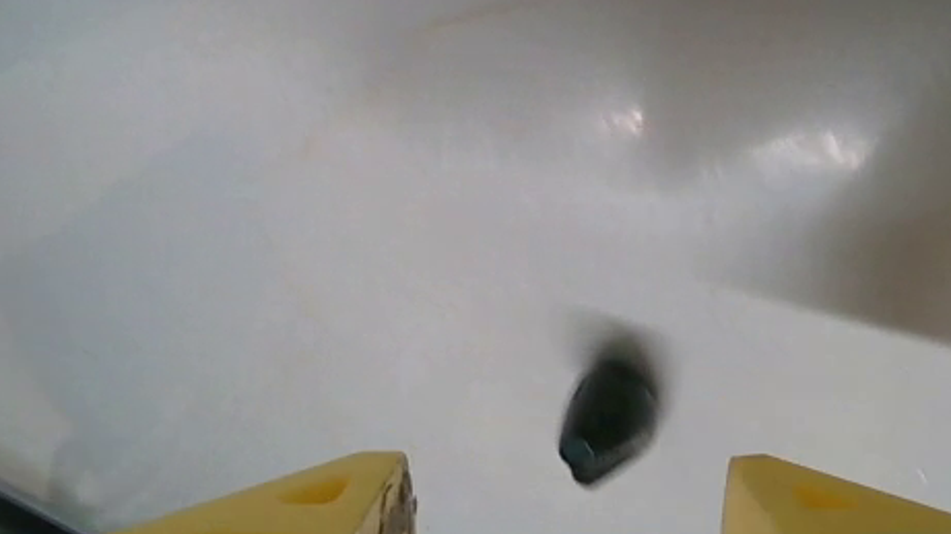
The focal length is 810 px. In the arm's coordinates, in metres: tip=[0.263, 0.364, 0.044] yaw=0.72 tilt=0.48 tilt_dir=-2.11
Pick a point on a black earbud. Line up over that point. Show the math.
Black earbud: at (607, 419)
Spot straight below the gripper: (663, 327)
Error right in the image ~ -0.005 m
Error up in the image ~ -0.014 m
Image right, in the arm's axes = (cos(yaw), sin(yaw)) = (cos(0.72), sin(0.72)) = (0.752, 0.659)
Image up, in the arm's axes = (-sin(yaw), cos(yaw)) = (-0.659, 0.752)
Move = error right * image right + error up * image up = -0.005 * (0.752, 0.659) + (-0.014) * (-0.659, 0.752) = (0.005, -0.014) m
Goal = tip + move = (0.263, 0.364) + (0.005, -0.014) = (0.268, 0.350) m
Distance to move = sqrt(0.005**2 + (-0.014)**2) = 0.015 m
Lined up already (within 0.02 m)? 0.015 < 0.02, so yes
